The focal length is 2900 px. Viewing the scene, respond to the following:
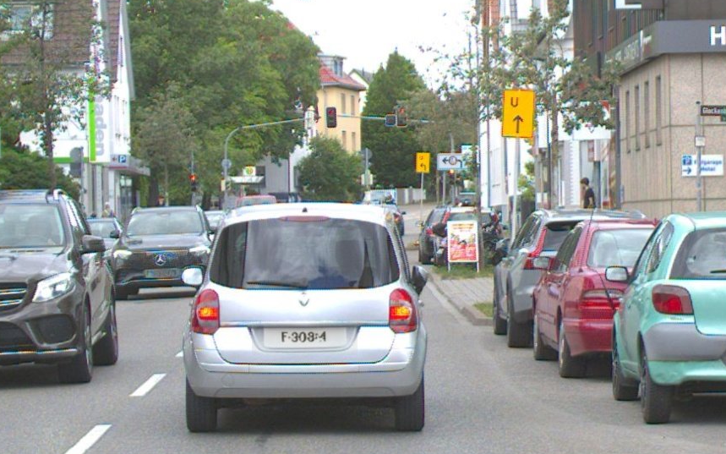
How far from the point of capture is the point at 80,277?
2614 cm

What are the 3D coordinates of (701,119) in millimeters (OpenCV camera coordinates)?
(6536, -2063, 55963)

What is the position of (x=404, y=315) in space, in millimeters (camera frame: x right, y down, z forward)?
(276, 584, 19188)

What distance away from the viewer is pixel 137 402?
2390cm

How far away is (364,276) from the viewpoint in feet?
62.2

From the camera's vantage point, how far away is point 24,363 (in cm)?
2611

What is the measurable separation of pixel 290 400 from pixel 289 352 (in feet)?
1.09

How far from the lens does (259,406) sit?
18994 millimetres

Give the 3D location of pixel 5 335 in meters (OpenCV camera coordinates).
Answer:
(-3.18, 0.96, 25.81)

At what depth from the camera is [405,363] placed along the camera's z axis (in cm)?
1901

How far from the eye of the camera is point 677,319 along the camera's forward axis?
20302 millimetres

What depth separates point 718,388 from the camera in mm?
20203

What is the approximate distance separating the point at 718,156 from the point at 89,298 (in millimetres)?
31245

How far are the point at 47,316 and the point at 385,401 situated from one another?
7.60 m

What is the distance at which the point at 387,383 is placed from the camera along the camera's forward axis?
18.9m
